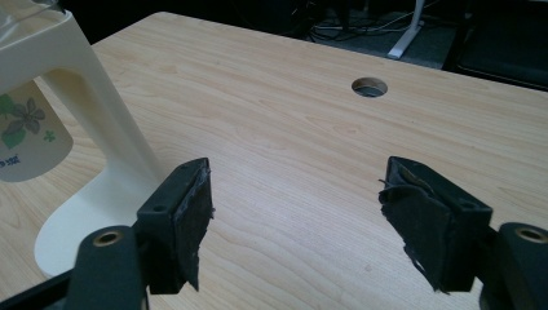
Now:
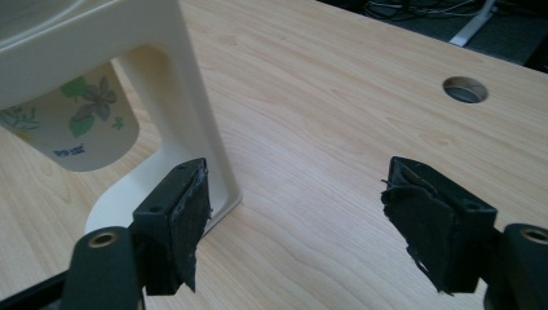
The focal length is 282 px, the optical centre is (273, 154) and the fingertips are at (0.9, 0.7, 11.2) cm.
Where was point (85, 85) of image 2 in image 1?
[13, 104]
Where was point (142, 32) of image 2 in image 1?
[55, 59]
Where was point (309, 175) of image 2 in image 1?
[240, 172]
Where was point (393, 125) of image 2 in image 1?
[311, 123]
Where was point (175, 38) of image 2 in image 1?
[85, 61]
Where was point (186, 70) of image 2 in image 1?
[101, 86]
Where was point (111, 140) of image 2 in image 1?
[44, 151]
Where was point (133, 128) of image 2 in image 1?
[66, 141]
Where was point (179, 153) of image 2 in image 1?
[122, 168]
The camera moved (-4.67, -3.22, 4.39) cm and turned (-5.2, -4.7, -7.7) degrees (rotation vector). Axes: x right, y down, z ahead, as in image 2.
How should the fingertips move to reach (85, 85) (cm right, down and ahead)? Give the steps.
Same point in image 1: (13, 104)
Lens distortion: small
Corrected for the turn = (13, 104) rotated by (5.2, 4.7, 7.7) degrees = (57, 50)
Disparity in y = 50 - 85 = -35 px
Pixels from centre = 50 - 154 = -104 px
Depth = (focal length × move down - pixels from centre × move ahead) / disparity = (282 × (-3.22) - (-104) × 4.39) / (-35) = (-908.04 - (-456.56)) / (-35) = -451.48 / (-35) = 12.9 cm
Right of the camera = (x - centre x) × depth / focal length = (85 - 273) × 12.9 / 282 = -8.6 cm
Down from the camera = (y - centre y) × depth / focal length = (85 - 154) × 12.9 / 282 = -3.2 cm
Offset = (right, down, depth) - fingertips = (-8.6, -3.2, 12.9) - (0.9, 0.7, 11.2) = (-9.5, -3.9, 1.7) cm
If I closed now, would that point be between the fingertips? no
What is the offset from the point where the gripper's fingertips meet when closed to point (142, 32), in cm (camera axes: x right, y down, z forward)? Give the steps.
Same point in image 1: (55, 59)
Lens distortion: small
Corrected for the turn = (55, 59) rotated by (5.2, 4.7, 7.7) degrees = (98, 9)
Disparity in x = 98 - 142 = -44 px
Pixels from centre = 98 - 273 = -175 px
Depth = (focal length × move right - pixels from centre × move ahead) / disparity = (282 × (-4.67) - (-175) × 4.39) / (-44) = (-1316.94 - (-768.25)) / (-44) = -548.69 / (-44) = 12.5 cm
Right of the camera = (x - centre x) × depth / focal length = (142 - 273) × 12.5 / 282 = -5.8 cm
Down from the camera = (y - centre y) × depth / focal length = (32 - 154) × 12.5 / 282 = -5.4 cm
Offset = (right, down, depth) - fingertips = (-5.8, -5.4, 12.5) - (0.9, 0.7, 11.2) = (-6.7, -6.1, 1.3) cm
If I closed now, would that point be between the fingertips? no
